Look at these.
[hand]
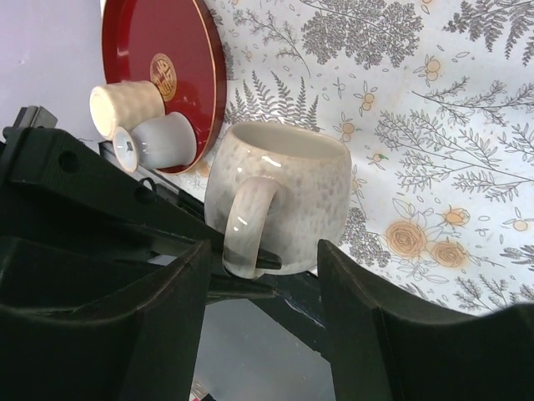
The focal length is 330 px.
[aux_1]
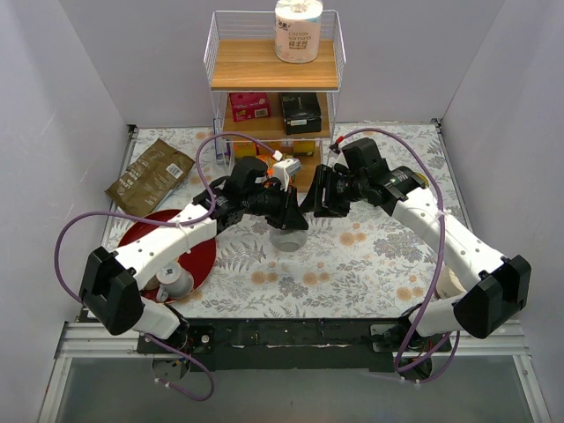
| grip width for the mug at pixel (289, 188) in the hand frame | 8.6 cm |
